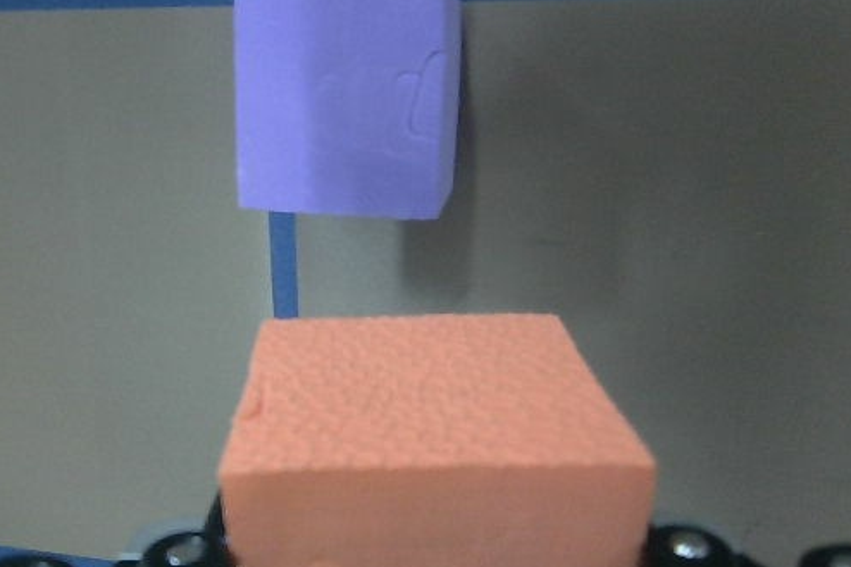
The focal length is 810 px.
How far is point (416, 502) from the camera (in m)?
0.109
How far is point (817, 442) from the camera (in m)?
0.278
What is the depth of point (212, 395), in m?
0.319
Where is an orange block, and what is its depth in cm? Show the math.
Position in the image: (436, 483)
Edges: (224, 502), (650, 502)
Span in the image = 650 - 224 = 426 px
True span ≈ 5.7 cm
Distance = focal length · true span / span in the image = 810 · 5.7 / 426 = 10.8 cm
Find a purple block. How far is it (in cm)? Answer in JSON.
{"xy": [345, 73], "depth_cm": 21.6}
